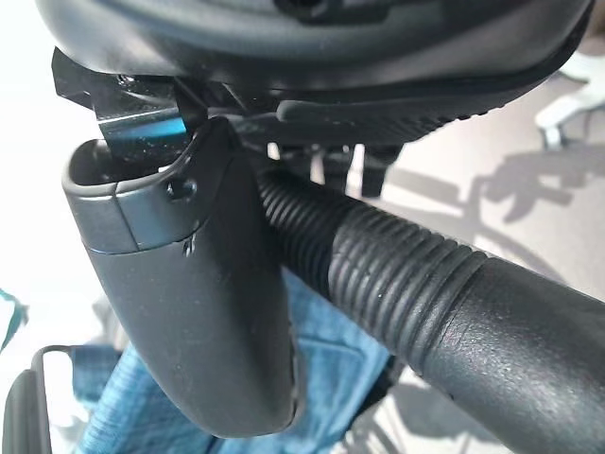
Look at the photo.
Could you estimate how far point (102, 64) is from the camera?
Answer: 4.8 centimetres
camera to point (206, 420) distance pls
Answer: 7.5 centimetres
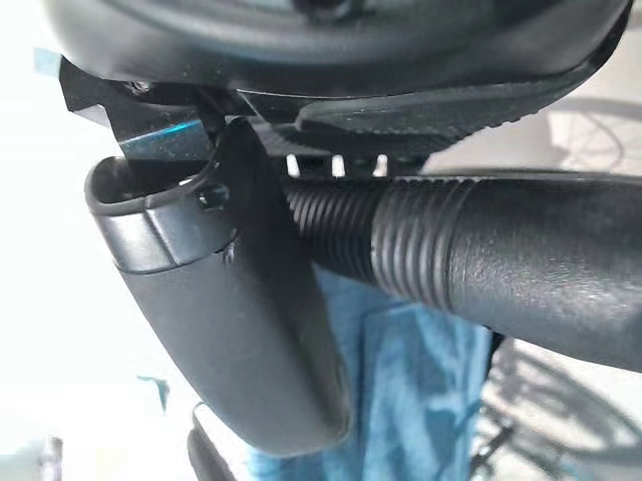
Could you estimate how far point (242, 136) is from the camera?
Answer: 6.6 centimetres
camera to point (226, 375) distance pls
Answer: 6.9 centimetres
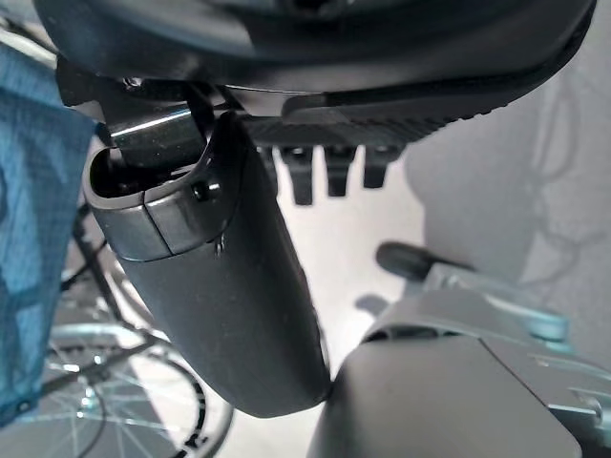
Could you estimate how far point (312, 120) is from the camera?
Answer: 6.7 centimetres
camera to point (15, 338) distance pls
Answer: 36.8 centimetres
